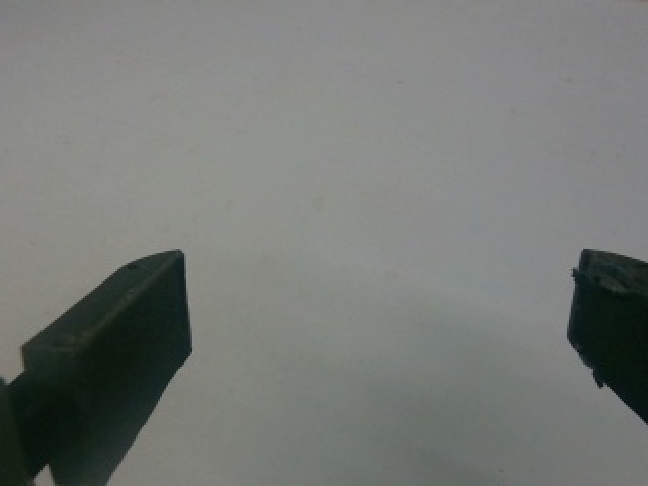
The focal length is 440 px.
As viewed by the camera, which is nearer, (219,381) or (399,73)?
(219,381)

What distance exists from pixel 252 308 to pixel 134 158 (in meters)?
0.13

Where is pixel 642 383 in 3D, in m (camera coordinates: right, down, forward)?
(0.055, 0.024, 0.074)

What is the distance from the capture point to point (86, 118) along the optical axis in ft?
0.98

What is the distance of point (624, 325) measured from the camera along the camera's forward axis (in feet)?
0.25

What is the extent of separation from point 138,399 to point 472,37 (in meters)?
0.33

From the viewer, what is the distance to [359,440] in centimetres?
16.1

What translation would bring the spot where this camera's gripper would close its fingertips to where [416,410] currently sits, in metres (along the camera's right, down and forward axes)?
(0.023, 0.057, 0.053)

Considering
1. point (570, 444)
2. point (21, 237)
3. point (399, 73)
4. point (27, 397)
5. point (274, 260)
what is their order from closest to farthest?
point (27, 397), point (570, 444), point (274, 260), point (21, 237), point (399, 73)

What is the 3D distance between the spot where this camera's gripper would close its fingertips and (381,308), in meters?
0.09

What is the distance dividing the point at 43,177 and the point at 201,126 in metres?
0.10

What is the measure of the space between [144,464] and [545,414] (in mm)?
149

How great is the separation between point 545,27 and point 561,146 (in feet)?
0.43

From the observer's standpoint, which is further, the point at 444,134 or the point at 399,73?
the point at 399,73

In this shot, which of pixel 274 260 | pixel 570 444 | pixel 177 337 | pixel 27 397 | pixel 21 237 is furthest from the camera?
pixel 21 237

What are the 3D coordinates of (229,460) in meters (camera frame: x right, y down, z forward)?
(-0.034, 0.079, 0.161)

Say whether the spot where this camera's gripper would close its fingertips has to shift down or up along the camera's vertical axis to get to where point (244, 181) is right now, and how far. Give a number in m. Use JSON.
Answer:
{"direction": "up", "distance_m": 0.041}

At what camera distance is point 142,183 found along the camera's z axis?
0.834 feet

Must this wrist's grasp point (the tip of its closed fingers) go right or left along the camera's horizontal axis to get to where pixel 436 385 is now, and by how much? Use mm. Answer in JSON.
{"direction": "right", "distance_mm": 32}

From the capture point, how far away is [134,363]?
77 mm

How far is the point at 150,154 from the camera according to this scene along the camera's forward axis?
268mm

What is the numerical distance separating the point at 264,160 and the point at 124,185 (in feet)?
0.27

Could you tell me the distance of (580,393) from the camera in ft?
0.54

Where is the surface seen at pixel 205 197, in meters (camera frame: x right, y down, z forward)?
(-0.065, -0.025, 0.243)

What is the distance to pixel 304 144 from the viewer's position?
0.26 metres

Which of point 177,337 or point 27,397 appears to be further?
point 177,337

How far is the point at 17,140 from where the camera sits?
11.39 inches
